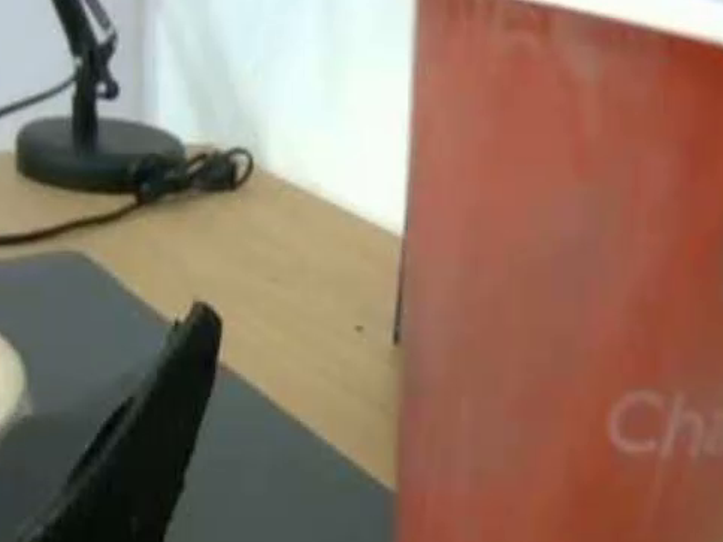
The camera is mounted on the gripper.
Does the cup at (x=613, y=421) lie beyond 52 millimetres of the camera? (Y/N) Y
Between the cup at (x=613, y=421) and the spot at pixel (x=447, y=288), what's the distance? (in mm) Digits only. 32
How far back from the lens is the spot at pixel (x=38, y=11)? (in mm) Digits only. 988
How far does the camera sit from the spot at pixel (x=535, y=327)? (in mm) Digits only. 111
